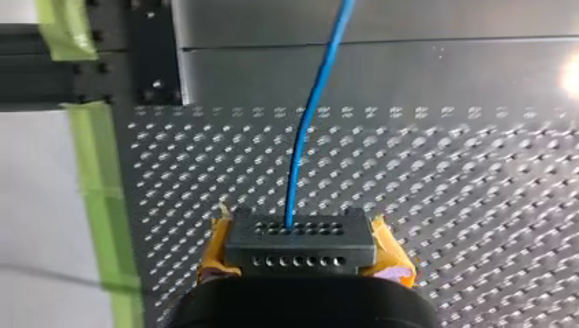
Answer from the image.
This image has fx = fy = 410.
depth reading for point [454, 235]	358 millimetres
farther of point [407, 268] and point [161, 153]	Point [161, 153]
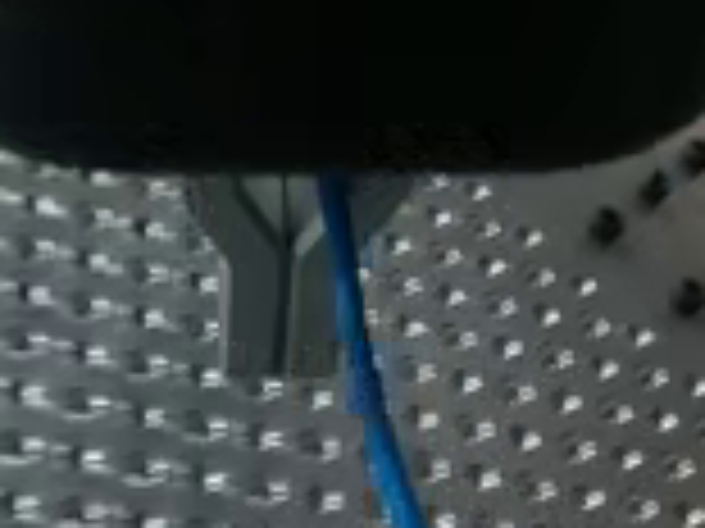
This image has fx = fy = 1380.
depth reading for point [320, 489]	315 millimetres
